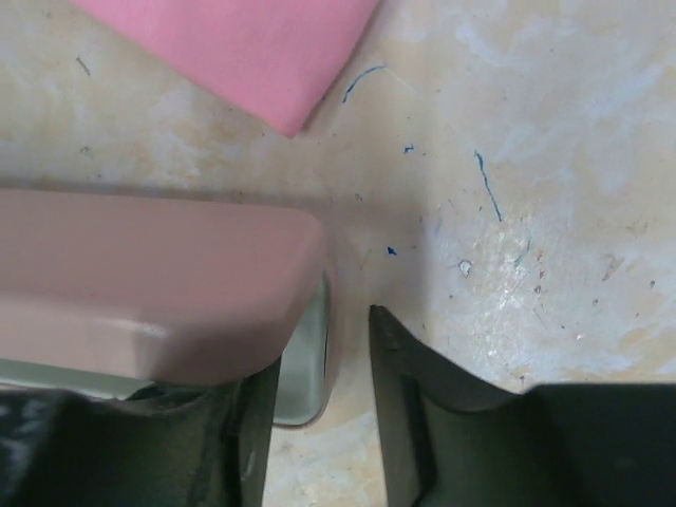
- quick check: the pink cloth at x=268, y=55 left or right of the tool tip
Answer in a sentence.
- Relative to the end effector, the pink cloth at x=268, y=55 falls on the left.
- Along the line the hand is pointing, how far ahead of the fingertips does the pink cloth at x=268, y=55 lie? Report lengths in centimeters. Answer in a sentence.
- The pink cloth at x=268, y=55 lies ahead of the gripper tips, along the gripper axis, by 4.5 centimetres.
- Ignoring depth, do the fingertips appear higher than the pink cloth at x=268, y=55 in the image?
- No.
